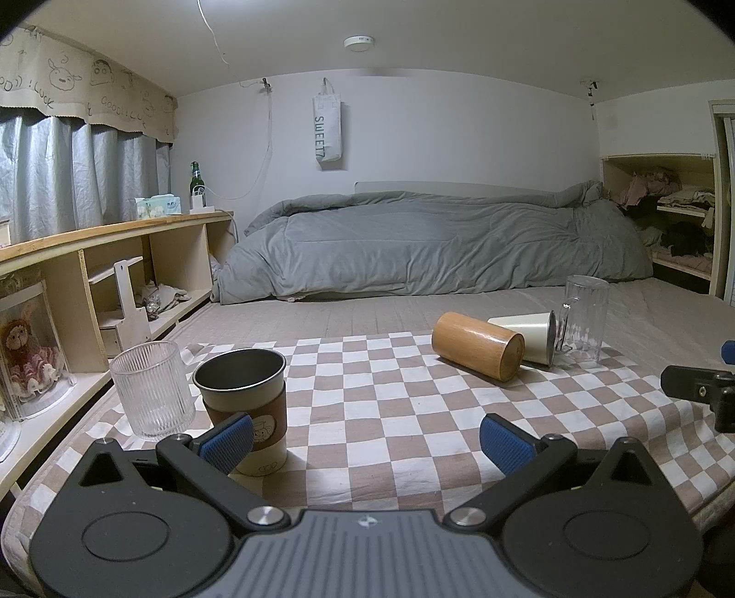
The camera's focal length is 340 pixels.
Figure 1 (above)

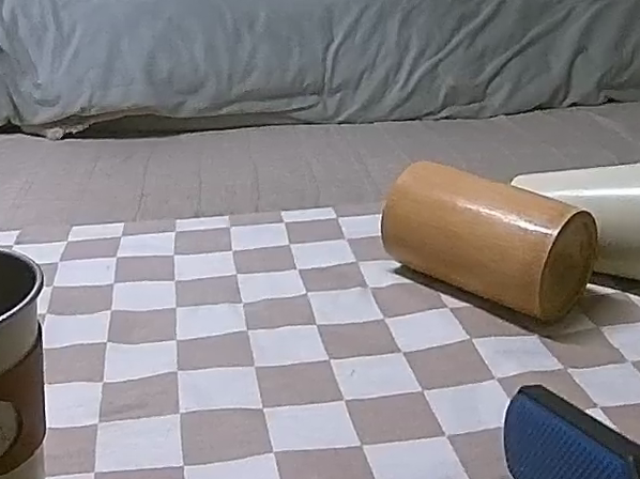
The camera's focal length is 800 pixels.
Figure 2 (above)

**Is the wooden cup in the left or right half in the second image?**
Right.

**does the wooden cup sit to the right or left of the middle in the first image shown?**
Right.

